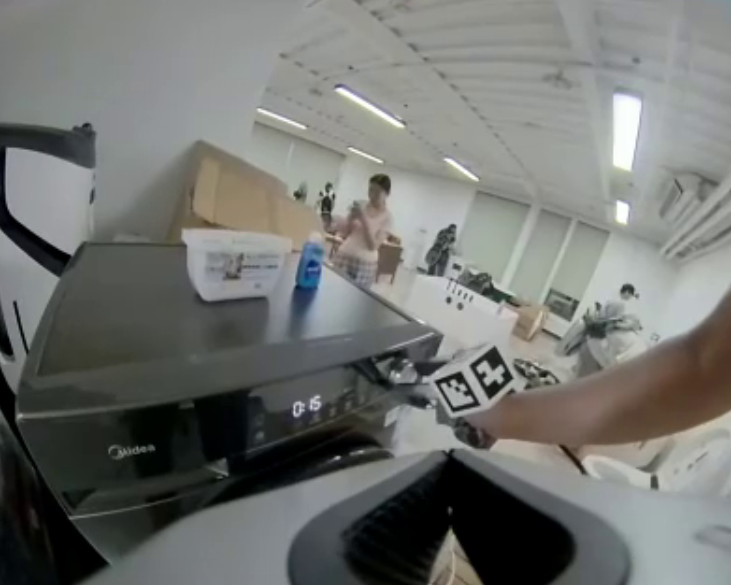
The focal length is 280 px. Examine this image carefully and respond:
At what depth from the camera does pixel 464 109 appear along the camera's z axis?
10.001ft

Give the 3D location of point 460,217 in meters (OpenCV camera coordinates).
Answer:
(1.629, -1.351, 4.713)

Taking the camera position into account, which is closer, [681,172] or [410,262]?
[681,172]

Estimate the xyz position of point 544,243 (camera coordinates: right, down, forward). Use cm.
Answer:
(301.6, -90.0, 417.0)

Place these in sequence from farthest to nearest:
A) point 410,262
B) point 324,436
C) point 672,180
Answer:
point 410,262, point 672,180, point 324,436

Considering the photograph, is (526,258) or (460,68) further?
(526,258)

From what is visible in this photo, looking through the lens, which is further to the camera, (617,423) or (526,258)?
(526,258)

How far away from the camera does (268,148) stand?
5701 mm

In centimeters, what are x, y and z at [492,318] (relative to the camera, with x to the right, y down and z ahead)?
(155.2, 31.4, 321.9)

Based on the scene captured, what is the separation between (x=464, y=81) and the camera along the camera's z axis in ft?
8.021

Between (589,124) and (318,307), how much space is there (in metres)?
3.094

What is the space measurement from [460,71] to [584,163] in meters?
1.939

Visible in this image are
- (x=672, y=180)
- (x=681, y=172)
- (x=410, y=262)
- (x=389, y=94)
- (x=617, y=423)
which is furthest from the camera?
(x=410, y=262)

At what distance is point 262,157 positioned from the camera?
5.749m

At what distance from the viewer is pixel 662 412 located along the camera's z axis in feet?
0.569

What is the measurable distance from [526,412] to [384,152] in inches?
214.53

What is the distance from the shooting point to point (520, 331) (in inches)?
158.37

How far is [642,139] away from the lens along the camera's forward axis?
5.124ft

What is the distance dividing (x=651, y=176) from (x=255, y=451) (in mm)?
3937

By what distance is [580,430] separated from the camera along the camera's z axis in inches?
9.39

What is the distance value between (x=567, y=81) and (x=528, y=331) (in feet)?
11.913

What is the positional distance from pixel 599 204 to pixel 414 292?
3.377 metres

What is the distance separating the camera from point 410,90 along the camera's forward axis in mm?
3144
